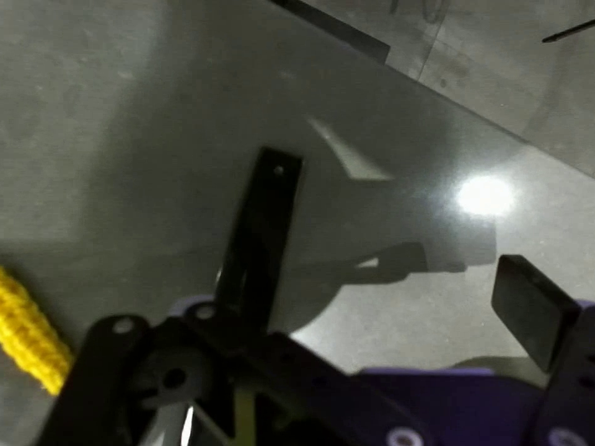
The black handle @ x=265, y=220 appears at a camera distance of 16.2cm.
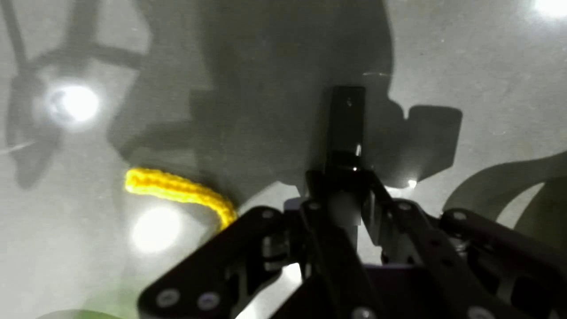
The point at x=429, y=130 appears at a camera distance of 16.1cm.
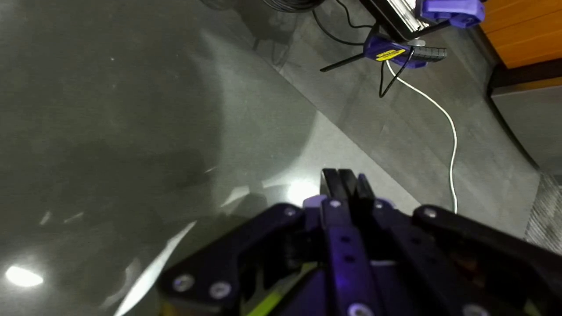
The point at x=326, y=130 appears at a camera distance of 26.3cm.
